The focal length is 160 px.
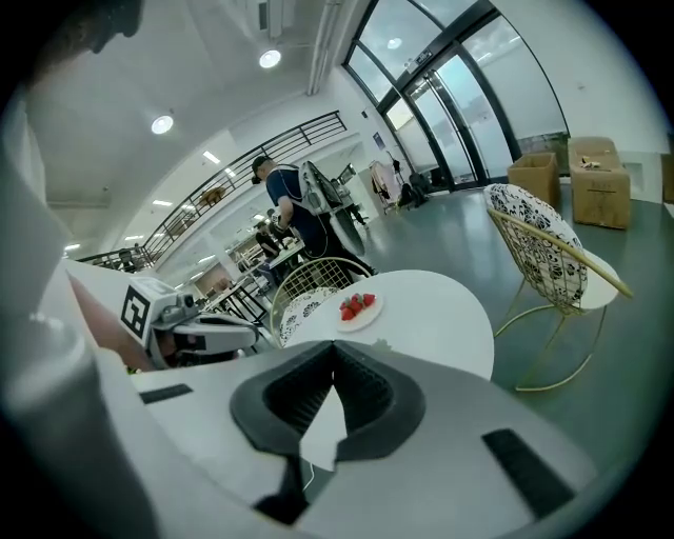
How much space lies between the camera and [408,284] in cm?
40.0

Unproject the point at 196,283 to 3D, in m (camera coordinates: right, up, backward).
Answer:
(-4.375, -0.581, -4.049)

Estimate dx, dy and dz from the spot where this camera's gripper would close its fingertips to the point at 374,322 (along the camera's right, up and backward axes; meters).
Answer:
(0.094, -0.079, -0.242)

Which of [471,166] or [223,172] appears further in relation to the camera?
[223,172]

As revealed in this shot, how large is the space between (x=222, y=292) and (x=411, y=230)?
11.419 ft

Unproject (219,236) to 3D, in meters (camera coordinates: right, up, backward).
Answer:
(-3.479, 0.861, -4.116)

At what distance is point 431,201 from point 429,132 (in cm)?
161.6

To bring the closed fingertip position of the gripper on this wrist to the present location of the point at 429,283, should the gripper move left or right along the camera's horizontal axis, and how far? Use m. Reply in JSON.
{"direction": "right", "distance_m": 0.235}

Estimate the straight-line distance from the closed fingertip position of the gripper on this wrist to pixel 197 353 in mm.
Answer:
174

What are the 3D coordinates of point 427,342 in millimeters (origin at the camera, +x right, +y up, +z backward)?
(156, -133, -237)

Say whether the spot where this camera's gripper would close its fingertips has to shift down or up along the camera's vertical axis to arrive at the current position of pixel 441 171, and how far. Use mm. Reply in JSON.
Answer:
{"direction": "up", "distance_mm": 2185}

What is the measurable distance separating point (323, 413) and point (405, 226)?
3.35 m

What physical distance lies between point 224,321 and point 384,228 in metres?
3.77

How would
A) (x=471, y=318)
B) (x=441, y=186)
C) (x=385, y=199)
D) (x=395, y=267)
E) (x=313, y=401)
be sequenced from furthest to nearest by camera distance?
(x=385, y=199), (x=441, y=186), (x=395, y=267), (x=471, y=318), (x=313, y=401)

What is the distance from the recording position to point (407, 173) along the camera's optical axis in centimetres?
370.1

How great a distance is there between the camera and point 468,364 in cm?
16.6

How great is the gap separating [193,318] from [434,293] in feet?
1.47

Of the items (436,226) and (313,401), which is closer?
(313,401)

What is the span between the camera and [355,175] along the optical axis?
15.169ft

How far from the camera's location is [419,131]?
2779 mm

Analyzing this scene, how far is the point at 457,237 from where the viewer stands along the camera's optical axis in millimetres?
1776

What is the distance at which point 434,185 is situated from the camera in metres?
3.50

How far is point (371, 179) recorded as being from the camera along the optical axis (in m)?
4.50

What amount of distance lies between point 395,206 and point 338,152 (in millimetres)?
2402

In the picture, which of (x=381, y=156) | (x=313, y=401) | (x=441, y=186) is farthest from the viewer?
(x=381, y=156)

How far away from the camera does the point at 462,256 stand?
147.2 centimetres

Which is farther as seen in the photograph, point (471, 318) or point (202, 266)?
point (202, 266)
